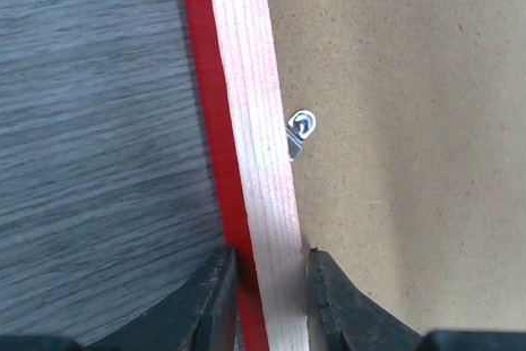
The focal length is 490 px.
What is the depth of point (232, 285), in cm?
13.4
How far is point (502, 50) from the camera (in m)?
0.186
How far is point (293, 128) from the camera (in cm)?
14.8
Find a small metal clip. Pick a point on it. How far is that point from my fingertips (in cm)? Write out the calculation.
Where the fingertips would meet: pixel (268, 260), depth ≈ 14.9 cm
Small metal clip: pixel (302, 123), depth ≈ 14.9 cm
Ahead = object depth − fingertip depth = 14.9 − 14.9 = 0.0 cm
Right of the fingertips ≈ 1.0 cm
Down from the fingertips ≈ -4.1 cm
Total distance = √(ahead² + right² + down²) = √(0.0² + 1.0² + (-4.1)²) = 4.2 cm
